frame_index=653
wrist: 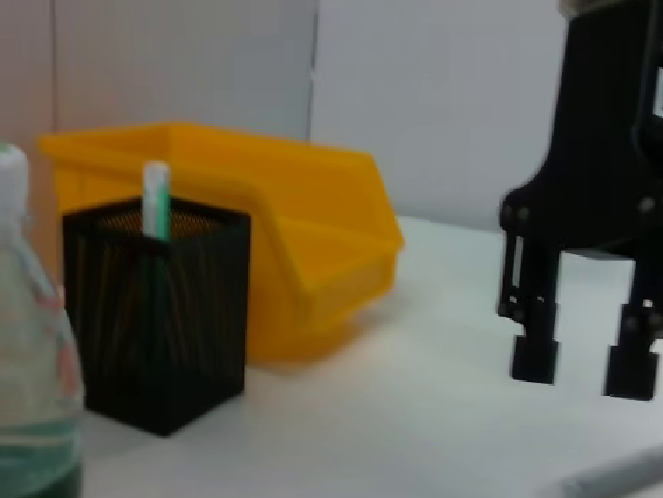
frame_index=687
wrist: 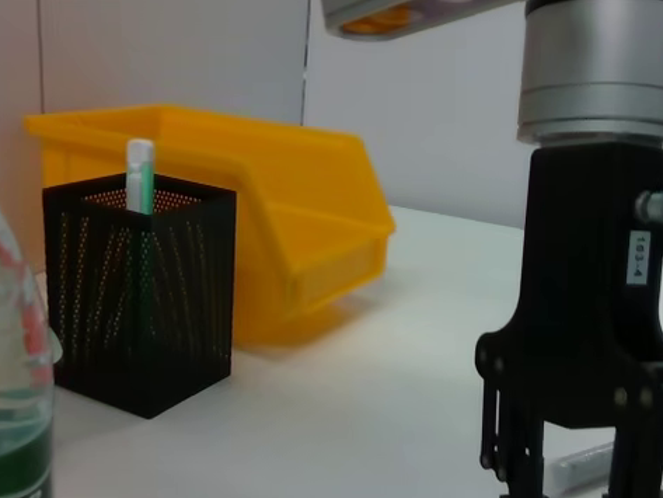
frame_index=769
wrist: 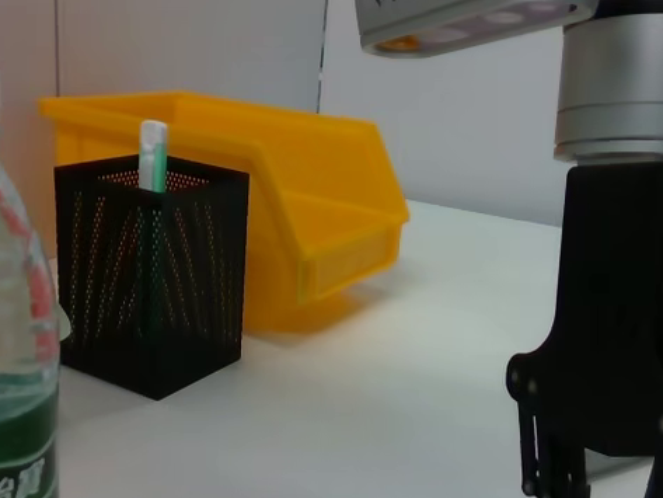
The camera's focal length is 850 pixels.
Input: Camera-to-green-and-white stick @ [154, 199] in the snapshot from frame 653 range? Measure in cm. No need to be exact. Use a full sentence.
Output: The depth of the green-and-white stick @ [154, 199] in the snapshot from frame 653 is 47 centimeters.
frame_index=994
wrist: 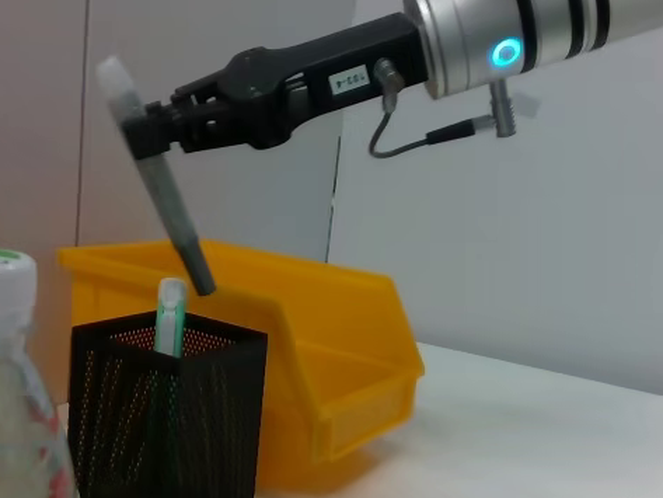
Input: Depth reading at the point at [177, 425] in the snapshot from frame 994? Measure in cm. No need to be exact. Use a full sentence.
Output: Measured from the camera, the point at [177, 425] in the snapshot from frame 994 is 40 centimeters away.
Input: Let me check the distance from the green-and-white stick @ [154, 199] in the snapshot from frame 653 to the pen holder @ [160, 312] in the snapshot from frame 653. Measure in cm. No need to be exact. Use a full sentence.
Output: The estimated distance from the pen holder @ [160, 312] in the snapshot from frame 653 to the green-and-white stick @ [154, 199] in the snapshot from frame 653 is 8 centimeters.
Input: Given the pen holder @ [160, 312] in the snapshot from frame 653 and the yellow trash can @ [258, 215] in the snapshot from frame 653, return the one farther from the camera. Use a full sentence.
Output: Comparing the yellow trash can @ [258, 215] in the snapshot from frame 653 and the pen holder @ [160, 312] in the snapshot from frame 653, the more distant object is the yellow trash can.
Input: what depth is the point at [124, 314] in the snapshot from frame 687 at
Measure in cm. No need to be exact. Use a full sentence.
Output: The depth of the point at [124, 314] in the snapshot from frame 687 is 43 centimeters.
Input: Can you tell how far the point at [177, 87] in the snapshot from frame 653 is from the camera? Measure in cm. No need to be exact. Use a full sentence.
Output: The z-distance from the camera to the point at [177, 87] in the snapshot from frame 653 is 74 centimeters.
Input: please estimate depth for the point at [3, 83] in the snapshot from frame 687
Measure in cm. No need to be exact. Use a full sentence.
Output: Along the camera's viewing axis, the point at [3, 83] in the snapshot from frame 687 is 58 centimeters out.
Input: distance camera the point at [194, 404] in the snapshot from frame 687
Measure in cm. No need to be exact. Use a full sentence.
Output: Measured from the camera, the point at [194, 404] in the snapshot from frame 687 is 46 centimeters away.
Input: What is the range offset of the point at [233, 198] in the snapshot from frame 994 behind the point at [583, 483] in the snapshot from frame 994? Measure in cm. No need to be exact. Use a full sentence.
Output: The offset in depth of the point at [233, 198] in the snapshot from frame 994 relative to the point at [583, 483] in the snapshot from frame 994 is 20 centimeters.
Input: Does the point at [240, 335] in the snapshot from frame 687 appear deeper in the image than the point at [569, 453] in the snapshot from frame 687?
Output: Yes
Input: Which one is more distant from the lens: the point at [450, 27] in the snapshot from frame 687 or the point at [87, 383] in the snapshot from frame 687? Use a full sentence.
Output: Out of the point at [450, 27] in the snapshot from frame 687 and the point at [87, 383] in the snapshot from frame 687, the one further from the camera is the point at [450, 27] in the snapshot from frame 687.
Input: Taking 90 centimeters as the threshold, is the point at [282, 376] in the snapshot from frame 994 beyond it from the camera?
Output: No
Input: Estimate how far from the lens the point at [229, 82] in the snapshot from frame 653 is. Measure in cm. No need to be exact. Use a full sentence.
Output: The z-distance from the camera to the point at [229, 82] in the snapshot from frame 653 is 82 centimeters.
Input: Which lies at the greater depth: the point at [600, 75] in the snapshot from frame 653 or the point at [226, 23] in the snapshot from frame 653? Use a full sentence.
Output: From the camera's viewpoint, the farther of the point at [600, 75] in the snapshot from frame 653 and the point at [226, 23] in the snapshot from frame 653 is the point at [226, 23] in the snapshot from frame 653.
